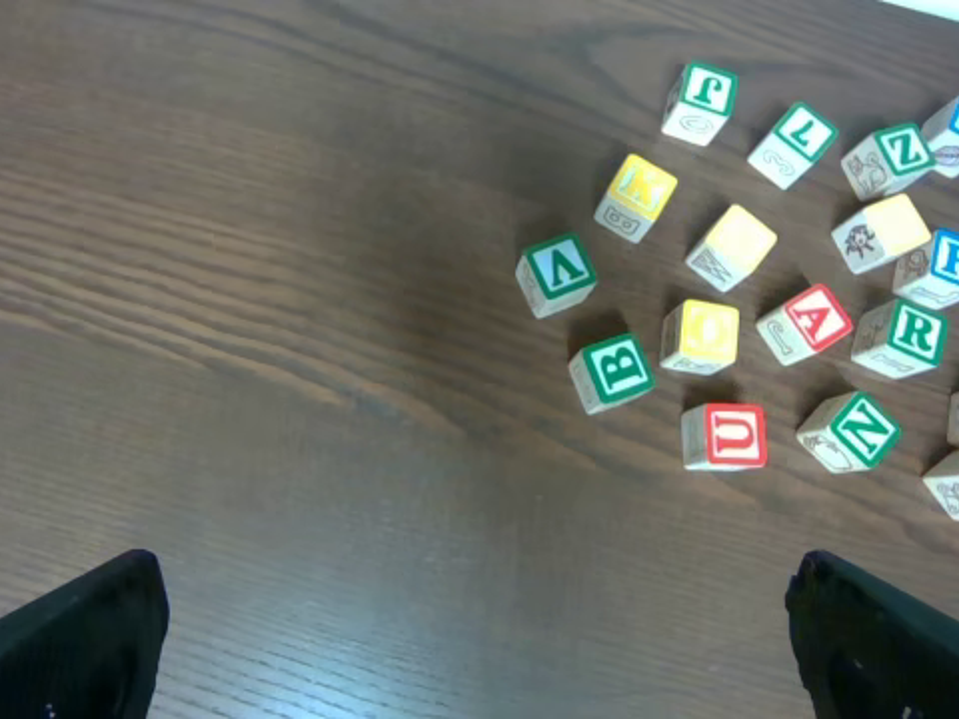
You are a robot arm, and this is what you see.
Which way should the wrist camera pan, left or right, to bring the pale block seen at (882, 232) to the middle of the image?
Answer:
right
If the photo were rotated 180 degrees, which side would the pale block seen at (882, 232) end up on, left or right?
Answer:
left
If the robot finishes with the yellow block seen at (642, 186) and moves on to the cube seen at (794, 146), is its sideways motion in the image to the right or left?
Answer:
right
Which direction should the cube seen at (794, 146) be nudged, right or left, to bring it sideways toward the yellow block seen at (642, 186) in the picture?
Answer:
left
